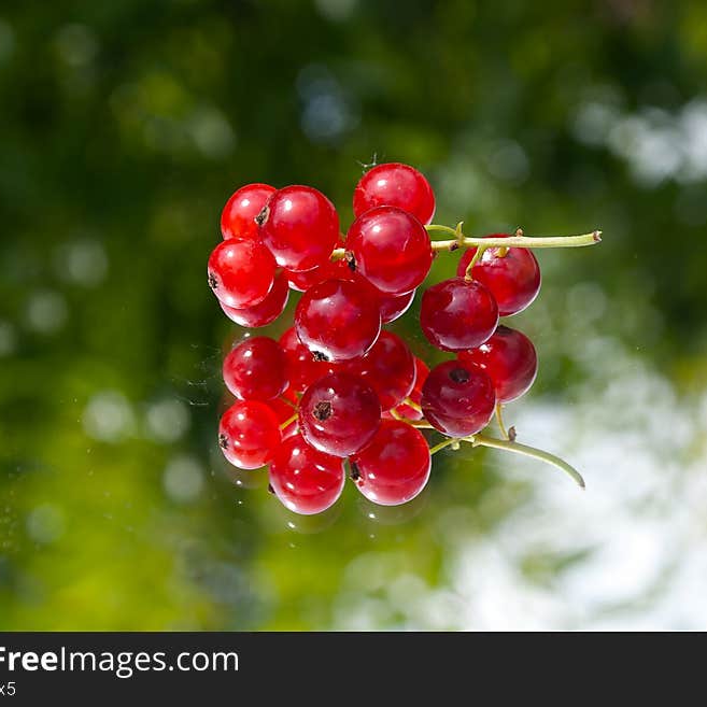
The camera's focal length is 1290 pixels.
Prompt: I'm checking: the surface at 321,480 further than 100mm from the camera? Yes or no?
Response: Yes

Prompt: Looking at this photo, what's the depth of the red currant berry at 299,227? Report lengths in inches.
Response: 6.0in

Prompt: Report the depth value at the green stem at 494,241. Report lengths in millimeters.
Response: 152mm

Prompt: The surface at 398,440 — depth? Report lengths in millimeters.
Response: 168mm

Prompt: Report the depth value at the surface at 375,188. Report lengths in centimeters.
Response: 16.6cm

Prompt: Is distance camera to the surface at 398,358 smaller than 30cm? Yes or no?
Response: Yes

